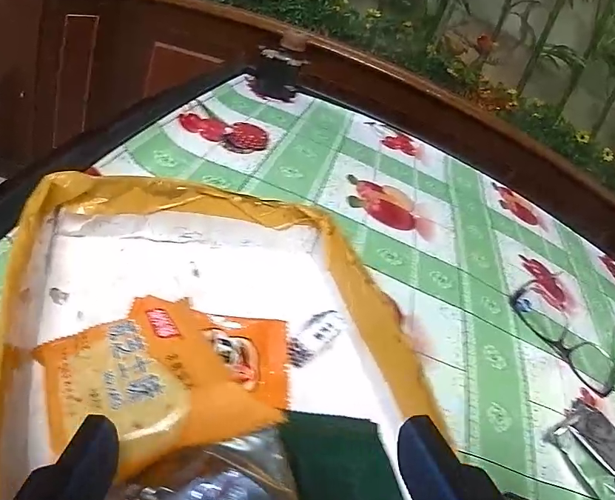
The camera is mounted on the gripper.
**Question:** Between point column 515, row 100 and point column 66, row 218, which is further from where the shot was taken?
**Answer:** Point column 515, row 100

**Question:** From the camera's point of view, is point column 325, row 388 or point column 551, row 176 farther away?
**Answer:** Point column 551, row 176

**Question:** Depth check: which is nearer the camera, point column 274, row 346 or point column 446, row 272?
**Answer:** Point column 274, row 346

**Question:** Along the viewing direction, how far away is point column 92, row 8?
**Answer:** 113.4 centimeters

